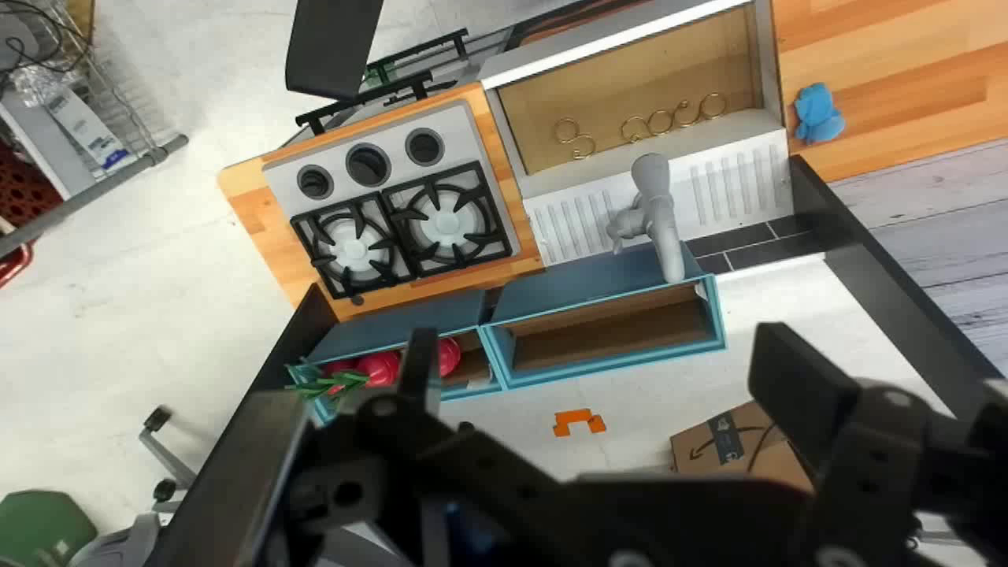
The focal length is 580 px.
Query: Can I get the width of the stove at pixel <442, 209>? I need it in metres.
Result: approx. 0.147 metres
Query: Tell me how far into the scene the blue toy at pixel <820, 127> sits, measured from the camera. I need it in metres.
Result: approx. 0.648 metres
